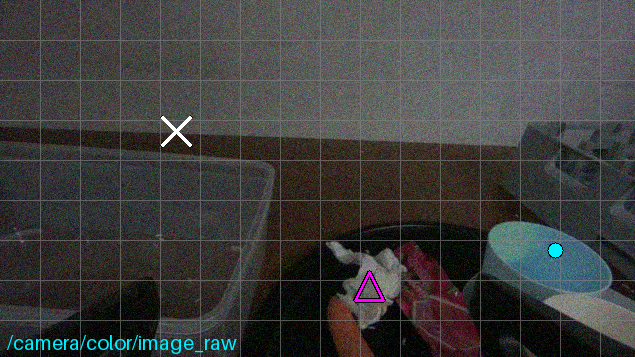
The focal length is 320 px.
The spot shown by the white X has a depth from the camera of 61.4 cm.
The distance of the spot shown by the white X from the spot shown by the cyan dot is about 60.2 cm.
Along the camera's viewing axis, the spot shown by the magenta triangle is 28.5 cm out.
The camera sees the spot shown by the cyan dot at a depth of 26.0 cm.
